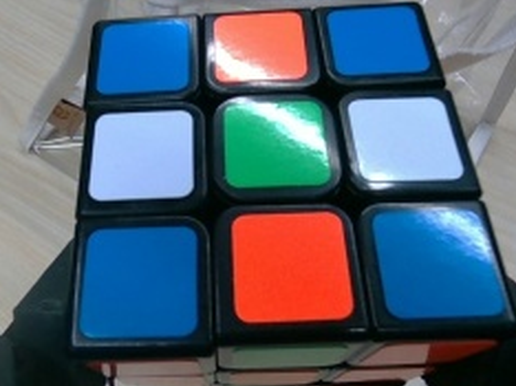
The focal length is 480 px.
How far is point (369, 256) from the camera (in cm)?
6.6
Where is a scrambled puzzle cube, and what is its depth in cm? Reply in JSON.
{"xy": [281, 184], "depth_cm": 7.2}
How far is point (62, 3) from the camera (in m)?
0.400
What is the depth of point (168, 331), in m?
0.063
